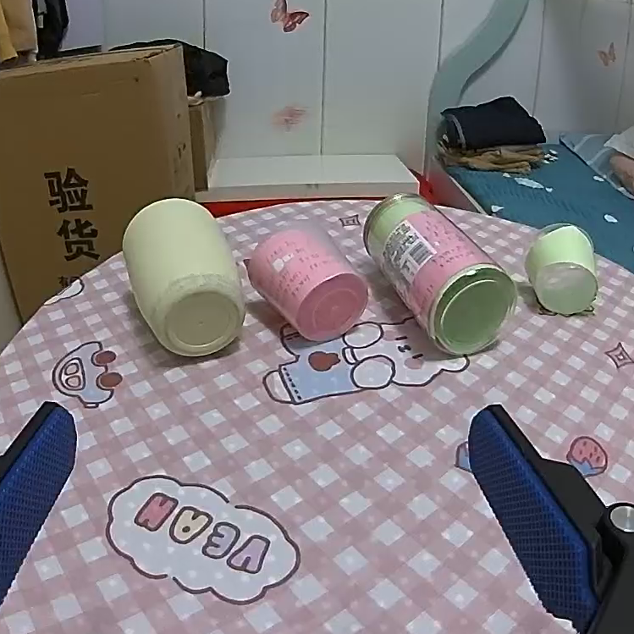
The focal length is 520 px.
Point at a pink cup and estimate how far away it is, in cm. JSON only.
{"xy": [307, 283], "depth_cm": 32.9}
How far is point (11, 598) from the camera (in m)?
0.179
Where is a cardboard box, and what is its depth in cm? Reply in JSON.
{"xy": [85, 152], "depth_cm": 101.6}
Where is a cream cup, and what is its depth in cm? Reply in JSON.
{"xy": [182, 288], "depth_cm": 30.6}
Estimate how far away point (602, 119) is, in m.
1.662
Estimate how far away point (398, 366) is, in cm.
32.6
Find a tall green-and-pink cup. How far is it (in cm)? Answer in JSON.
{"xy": [437, 283], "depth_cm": 31.3}
